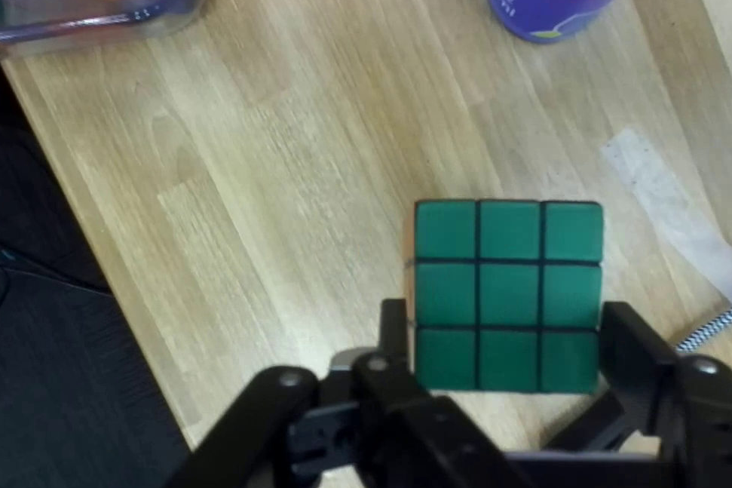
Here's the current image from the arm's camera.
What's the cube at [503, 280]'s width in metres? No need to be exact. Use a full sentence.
The true width of the cube at [503, 280] is 0.06 m.
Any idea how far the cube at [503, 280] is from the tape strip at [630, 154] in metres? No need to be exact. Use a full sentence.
The distance separating the cube at [503, 280] and the tape strip at [630, 154] is roughly 0.12 m.
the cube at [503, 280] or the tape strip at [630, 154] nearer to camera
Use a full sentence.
Looking at the cube at [503, 280] and the tape strip at [630, 154], what sits nearer the lens is the cube.
